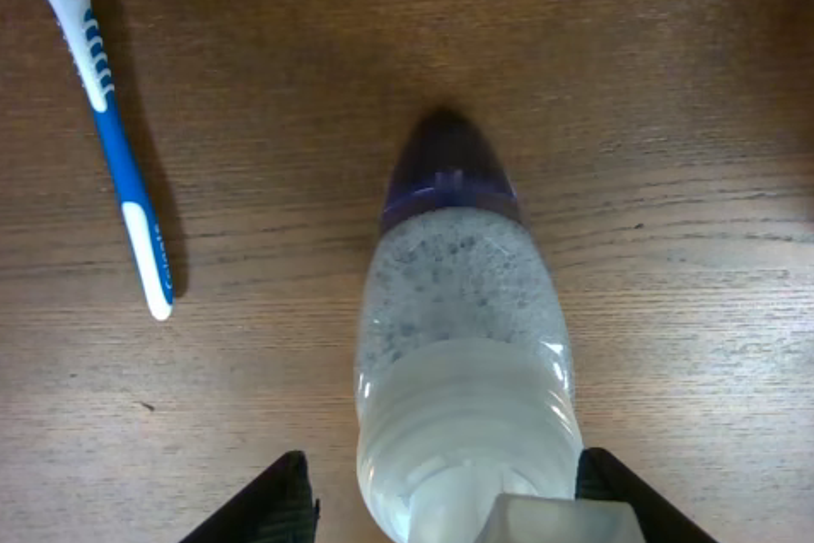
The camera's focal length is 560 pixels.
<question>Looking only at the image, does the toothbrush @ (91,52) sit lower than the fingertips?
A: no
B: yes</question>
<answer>A: no</answer>
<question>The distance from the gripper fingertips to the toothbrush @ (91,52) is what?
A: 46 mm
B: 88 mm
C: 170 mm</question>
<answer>C: 170 mm</answer>
